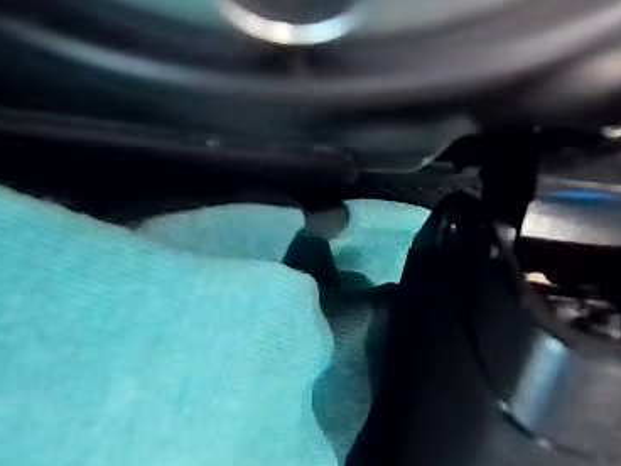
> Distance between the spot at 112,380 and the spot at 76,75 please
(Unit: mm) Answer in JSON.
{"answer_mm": 31}
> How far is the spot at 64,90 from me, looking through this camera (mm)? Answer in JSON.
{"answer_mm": 54}
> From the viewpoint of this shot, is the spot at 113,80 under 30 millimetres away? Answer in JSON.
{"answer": false}
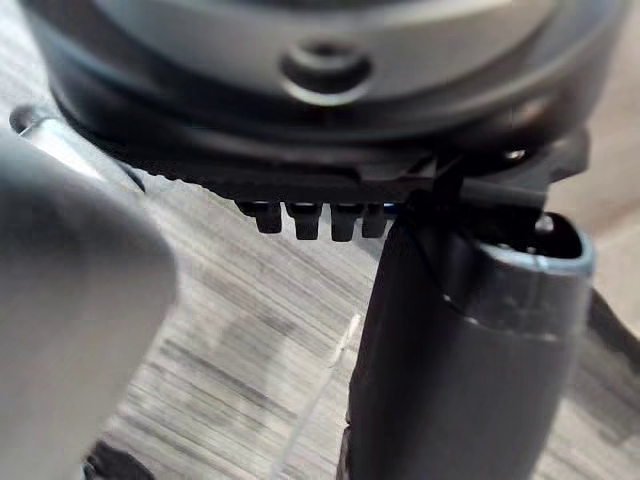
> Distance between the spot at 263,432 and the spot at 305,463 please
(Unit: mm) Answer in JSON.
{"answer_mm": 98}
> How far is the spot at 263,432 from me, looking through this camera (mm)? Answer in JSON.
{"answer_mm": 519}
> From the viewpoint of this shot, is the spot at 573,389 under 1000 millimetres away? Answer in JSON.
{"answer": true}
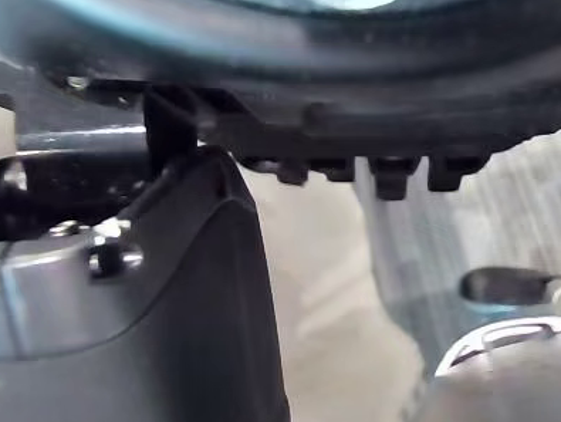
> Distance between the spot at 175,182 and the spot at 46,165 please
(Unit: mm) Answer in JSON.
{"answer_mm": 16}
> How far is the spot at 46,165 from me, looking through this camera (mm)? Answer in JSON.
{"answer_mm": 58}
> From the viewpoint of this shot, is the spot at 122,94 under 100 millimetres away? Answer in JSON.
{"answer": true}
